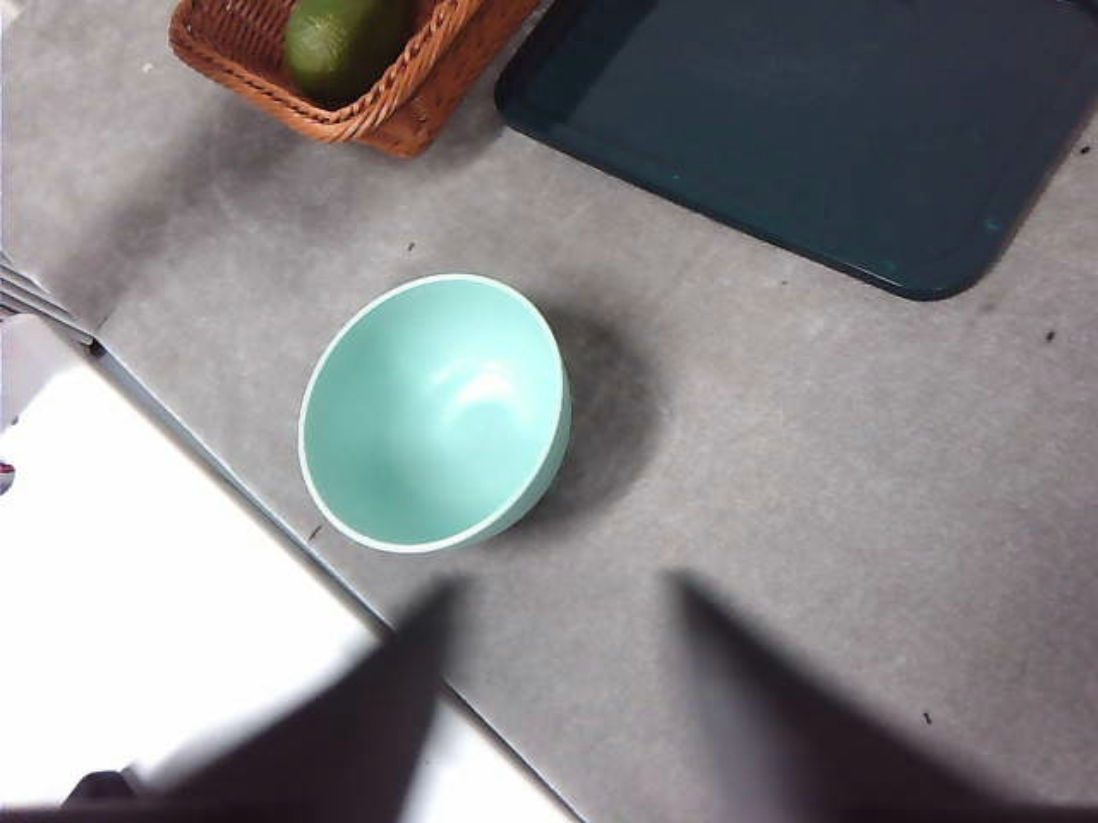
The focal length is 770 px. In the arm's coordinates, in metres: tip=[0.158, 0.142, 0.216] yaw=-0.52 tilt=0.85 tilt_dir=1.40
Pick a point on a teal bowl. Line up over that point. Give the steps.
Teal bowl: pixel (436, 420)
Spot straight below the gripper: (752, 687)
Gap right in the picture: about -0.135 m
Gap up in the picture: about 0.121 m
Picture right, in the arm's axes = (cos(yaw), sin(yaw)) = (cos(-0.52), sin(-0.52)) = (0.868, -0.497)
Picture up, in the arm's axes = (-sin(yaw), cos(yaw)) = (0.497, 0.868)
Move = gap right * picture right + gap up * picture up = -0.135 * (0.868, -0.497) + 0.121 * (0.497, 0.868) = (-0.057, 0.172) m
Goal = tip + move = (0.158, 0.142) + (-0.057, 0.172) = (0.101, 0.314) m
Distance to move = sqrt((-0.057)^2 + 0.172^2) = 0.181 m
Lined up before the move (within 0.02 m)? 0.181 >= 0.02, so no
